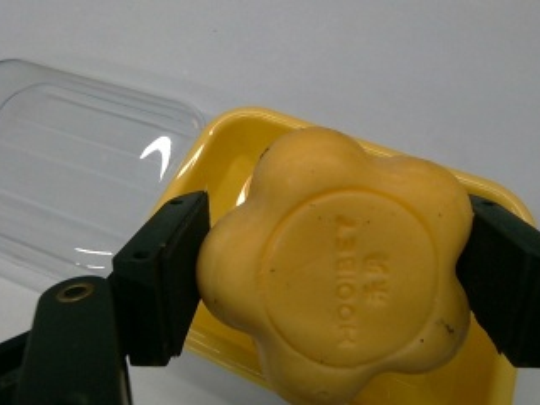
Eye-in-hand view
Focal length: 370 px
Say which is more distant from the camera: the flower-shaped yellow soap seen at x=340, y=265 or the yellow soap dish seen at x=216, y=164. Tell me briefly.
Probably the yellow soap dish.
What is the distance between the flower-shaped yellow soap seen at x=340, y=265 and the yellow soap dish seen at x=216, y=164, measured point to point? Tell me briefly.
Roughly 95 mm.
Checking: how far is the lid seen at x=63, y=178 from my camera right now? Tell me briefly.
Close to 190 mm.
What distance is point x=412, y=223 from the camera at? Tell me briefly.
68 mm, roughly.
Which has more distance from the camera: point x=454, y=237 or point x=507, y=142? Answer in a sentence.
Point x=507, y=142 is farther.
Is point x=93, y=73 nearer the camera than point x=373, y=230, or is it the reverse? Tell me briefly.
Closer: point x=373, y=230
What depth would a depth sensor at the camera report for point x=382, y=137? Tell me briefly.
Roughly 180 mm.
